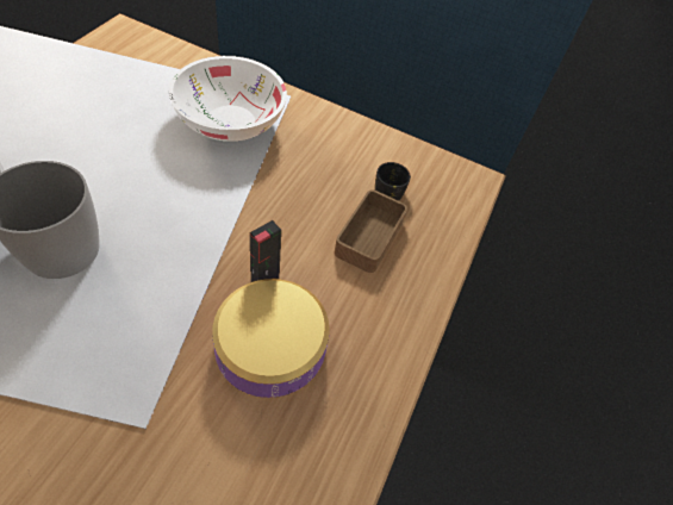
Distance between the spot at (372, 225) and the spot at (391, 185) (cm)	5.8
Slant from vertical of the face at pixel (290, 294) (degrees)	90
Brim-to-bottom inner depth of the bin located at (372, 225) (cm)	1.9
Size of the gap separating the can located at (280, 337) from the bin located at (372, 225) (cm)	5.9
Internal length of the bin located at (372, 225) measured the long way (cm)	7.0
